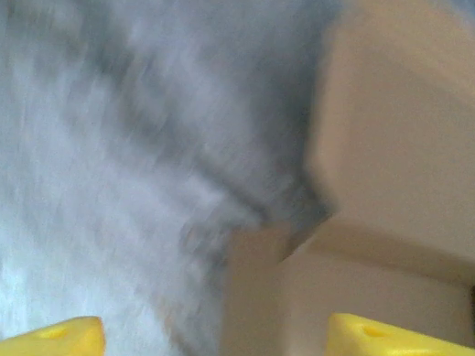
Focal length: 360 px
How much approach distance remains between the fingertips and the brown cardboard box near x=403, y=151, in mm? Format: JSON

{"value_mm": 197}

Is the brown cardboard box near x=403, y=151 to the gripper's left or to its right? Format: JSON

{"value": "right"}

